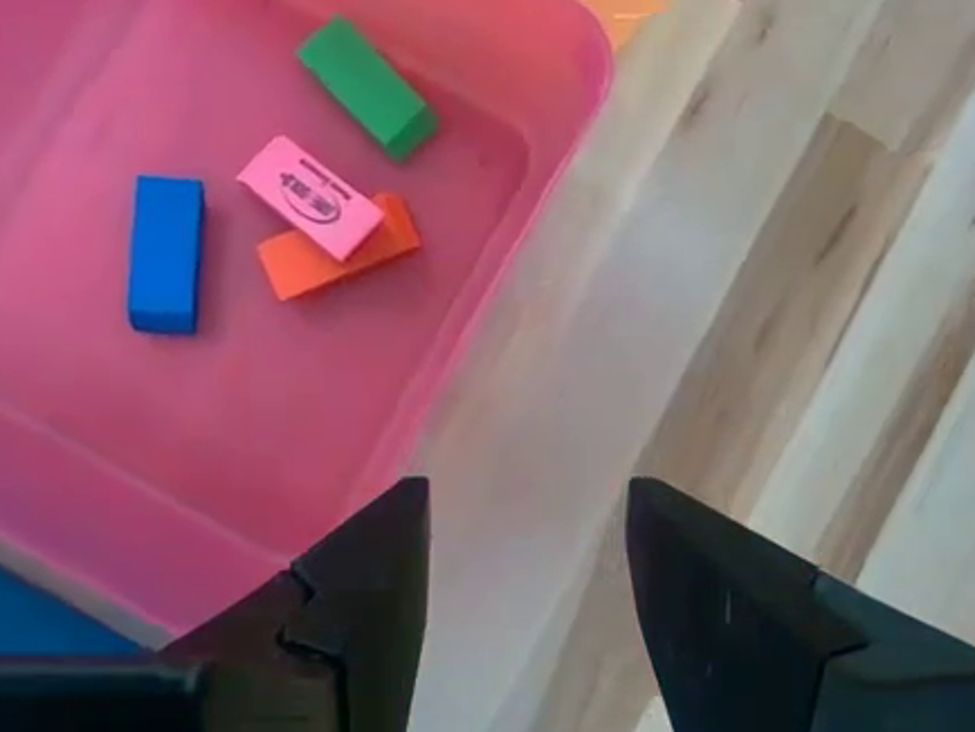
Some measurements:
**Along its longest axis, how long is the green eraser near [383, 102], in cm?**
4.9

**Is the paler pink eraser near [313, 198]'s width under 4 cm? (Y/N)**
Y

**Judging by the image, how wide do you think the green eraser near [383, 102] is, in cm?**
2.0

